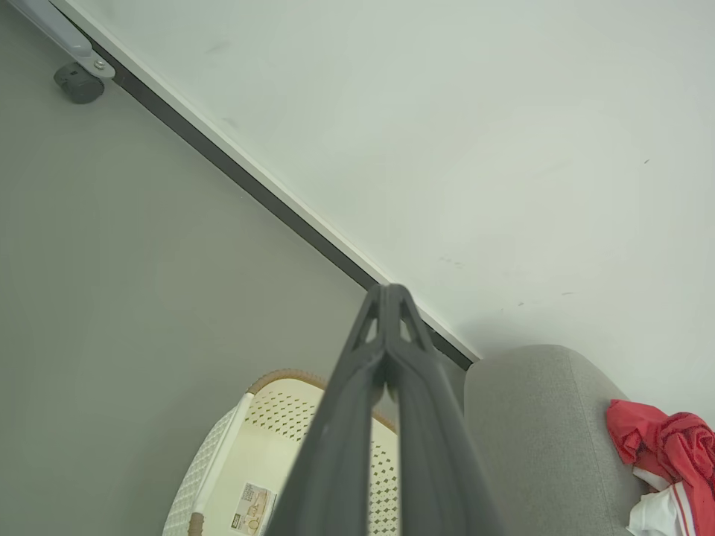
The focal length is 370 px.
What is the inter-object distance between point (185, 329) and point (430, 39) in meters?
0.55

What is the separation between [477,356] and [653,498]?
481 millimetres

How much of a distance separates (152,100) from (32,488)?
593mm

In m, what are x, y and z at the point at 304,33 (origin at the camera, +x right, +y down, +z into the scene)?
(-0.077, -0.350, 0.548)

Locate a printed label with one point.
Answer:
(253,503)

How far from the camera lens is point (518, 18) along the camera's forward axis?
481 millimetres

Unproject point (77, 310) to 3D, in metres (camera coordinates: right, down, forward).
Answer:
(-0.339, 0.052, 0.445)

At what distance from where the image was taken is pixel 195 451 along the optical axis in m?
0.45

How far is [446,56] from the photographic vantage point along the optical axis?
0.53 metres

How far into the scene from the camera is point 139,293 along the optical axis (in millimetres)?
506

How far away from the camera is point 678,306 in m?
0.68

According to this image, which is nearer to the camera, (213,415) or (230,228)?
(213,415)

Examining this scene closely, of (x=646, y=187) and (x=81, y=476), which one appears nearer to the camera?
(x=81, y=476)

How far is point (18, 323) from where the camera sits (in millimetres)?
400

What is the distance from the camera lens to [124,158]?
0.59m

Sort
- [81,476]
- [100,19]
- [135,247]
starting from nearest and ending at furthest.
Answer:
[81,476]
[135,247]
[100,19]

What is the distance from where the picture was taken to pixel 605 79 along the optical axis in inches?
19.53

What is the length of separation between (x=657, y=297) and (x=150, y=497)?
927mm
